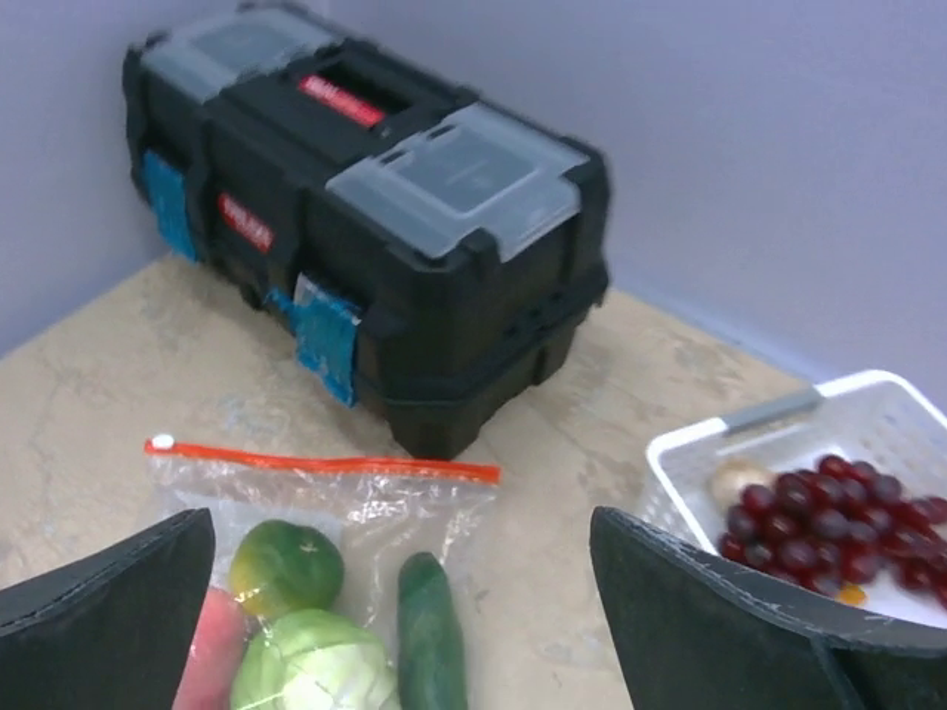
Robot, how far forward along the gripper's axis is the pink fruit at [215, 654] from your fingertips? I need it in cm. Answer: 8.0 centimetres forward.
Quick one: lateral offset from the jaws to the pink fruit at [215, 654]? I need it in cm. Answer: About 10.9 centimetres left.
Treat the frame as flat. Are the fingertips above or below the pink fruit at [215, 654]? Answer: The fingertips appear above the pink fruit at [215, 654] in the frame.
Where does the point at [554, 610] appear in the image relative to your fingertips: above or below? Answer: In the image, the point at [554, 610] is below the fingertips.
